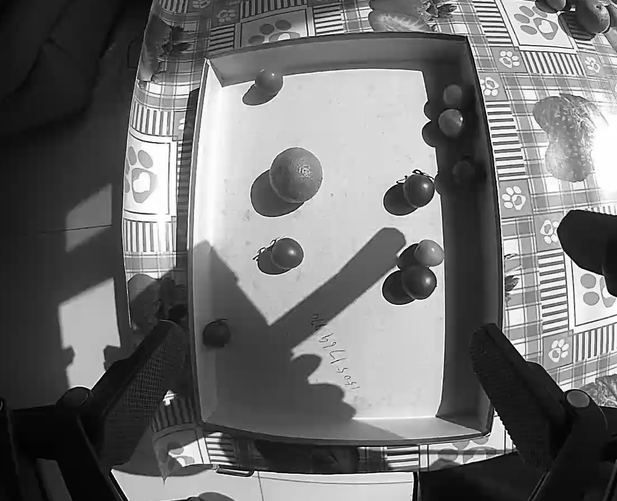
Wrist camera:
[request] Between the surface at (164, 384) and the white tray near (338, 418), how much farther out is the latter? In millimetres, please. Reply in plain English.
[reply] The white tray near (338, 418) is farther by 145 mm.
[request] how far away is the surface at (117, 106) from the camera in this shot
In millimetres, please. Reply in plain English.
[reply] It's about 975 mm away.
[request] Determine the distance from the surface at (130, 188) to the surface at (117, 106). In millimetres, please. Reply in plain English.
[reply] About 999 mm.
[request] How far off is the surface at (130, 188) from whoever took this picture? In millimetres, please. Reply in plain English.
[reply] Depth: 242 mm.
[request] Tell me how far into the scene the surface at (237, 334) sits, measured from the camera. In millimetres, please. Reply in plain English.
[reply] Roughly 258 mm.
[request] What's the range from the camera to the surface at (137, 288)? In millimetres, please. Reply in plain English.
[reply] It's 242 mm away.
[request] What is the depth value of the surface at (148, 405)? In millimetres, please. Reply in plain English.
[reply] About 85 mm.
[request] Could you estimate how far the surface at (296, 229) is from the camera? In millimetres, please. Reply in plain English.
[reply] Roughly 252 mm.
